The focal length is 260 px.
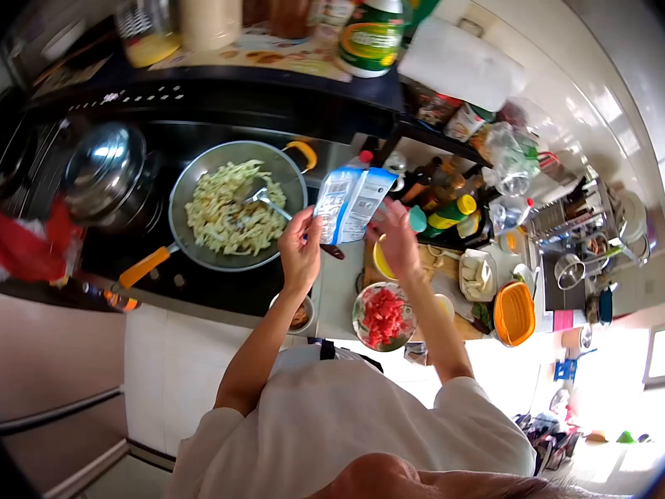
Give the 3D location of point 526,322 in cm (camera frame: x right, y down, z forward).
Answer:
(81.2, 31.6, 81.2)

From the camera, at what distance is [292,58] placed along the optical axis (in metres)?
0.277

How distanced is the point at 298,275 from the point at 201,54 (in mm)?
370

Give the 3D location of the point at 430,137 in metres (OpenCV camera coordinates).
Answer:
(0.207, -0.236, 0.475)

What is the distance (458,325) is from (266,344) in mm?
686

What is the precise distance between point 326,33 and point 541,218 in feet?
3.768

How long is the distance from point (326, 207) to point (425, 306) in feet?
0.831

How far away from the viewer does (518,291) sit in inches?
32.39

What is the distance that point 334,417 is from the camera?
267 mm

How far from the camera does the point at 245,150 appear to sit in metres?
0.684

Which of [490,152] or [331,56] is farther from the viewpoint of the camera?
[490,152]

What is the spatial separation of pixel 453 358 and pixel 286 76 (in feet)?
1.709

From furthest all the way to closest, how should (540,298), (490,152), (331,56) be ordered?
(540,298), (490,152), (331,56)

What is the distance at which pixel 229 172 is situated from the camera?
0.643 m

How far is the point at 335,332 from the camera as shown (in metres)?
0.715

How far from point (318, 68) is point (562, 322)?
1594mm

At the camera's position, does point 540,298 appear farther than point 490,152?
Yes

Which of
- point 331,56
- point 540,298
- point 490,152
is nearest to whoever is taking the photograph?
point 331,56

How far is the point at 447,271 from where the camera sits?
0.815 metres

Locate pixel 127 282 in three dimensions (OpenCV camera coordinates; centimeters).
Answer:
(-44.5, 7.6, 42.0)

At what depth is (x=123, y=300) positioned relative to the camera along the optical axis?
1067 millimetres

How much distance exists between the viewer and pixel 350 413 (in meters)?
0.276
